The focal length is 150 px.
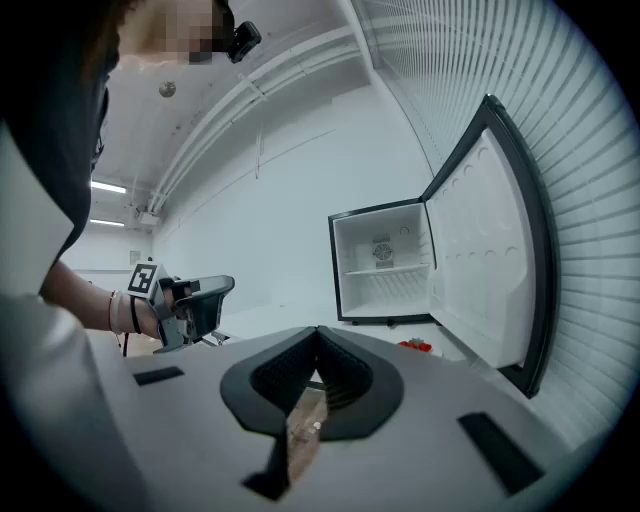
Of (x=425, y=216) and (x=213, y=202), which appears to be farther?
(x=213, y=202)

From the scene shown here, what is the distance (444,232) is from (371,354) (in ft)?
1.598

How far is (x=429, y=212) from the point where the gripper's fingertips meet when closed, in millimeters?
542

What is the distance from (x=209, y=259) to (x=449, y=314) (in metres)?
2.301

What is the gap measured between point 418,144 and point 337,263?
734 millimetres

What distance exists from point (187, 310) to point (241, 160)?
197.6 cm

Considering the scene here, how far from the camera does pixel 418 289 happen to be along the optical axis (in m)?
0.674

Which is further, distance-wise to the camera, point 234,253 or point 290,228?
point 234,253

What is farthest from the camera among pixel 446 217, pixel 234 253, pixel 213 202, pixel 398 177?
pixel 213 202

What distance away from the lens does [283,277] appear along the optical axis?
1.189m

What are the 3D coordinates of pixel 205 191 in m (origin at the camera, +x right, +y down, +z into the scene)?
(-1.758, -0.968, 1.892)

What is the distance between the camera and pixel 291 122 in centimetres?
126.7

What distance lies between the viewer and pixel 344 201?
994 millimetres

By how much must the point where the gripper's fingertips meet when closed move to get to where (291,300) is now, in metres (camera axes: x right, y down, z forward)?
(-0.218, 0.308, 1.040)

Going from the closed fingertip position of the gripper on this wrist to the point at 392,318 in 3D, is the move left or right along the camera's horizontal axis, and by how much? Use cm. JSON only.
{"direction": "right", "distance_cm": 29.2}

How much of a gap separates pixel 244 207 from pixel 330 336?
166.9 cm

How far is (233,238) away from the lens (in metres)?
1.503

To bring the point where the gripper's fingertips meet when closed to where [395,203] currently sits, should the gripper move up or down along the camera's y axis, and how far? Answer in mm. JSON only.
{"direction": "up", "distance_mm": 258}

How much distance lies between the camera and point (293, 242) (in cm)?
116.2

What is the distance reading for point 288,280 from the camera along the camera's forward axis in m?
1.167

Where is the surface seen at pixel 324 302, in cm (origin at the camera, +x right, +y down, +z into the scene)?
(3.0, 33.6, 103.0)

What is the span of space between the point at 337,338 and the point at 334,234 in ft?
1.906

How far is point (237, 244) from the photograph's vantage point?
1466 millimetres

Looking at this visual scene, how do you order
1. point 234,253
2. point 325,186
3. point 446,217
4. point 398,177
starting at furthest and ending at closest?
point 234,253, point 325,186, point 398,177, point 446,217

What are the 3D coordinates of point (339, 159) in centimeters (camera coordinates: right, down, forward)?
(14.5, -71.9, 102.7)

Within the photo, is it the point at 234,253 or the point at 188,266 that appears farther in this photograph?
the point at 188,266

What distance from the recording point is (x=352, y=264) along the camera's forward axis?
0.811 m
